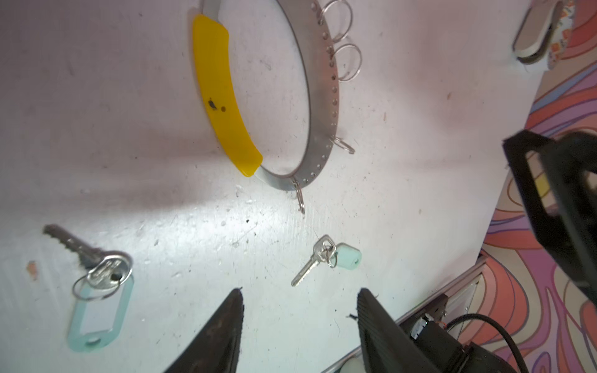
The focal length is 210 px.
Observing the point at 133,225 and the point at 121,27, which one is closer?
the point at 121,27

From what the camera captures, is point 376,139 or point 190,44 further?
point 376,139

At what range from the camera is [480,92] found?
27.9cm

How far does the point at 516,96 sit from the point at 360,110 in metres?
0.358

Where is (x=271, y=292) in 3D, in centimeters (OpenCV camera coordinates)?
(-2.5, 8.8, 18.1)

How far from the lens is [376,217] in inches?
9.15

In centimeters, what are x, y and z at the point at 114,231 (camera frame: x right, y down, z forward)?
(-9.9, 2.4, 11.1)

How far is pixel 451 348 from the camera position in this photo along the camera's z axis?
0.325 metres

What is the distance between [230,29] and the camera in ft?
0.372

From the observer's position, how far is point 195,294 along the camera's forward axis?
0.145 metres

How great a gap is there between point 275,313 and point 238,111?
0.167m

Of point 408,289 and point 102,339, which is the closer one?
point 102,339

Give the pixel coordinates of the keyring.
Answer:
(324,97)

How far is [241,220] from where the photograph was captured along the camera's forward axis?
0.485 feet

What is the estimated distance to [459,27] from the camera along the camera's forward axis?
217mm

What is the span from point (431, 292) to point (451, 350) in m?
0.086

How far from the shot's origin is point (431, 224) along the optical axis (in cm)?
31.0
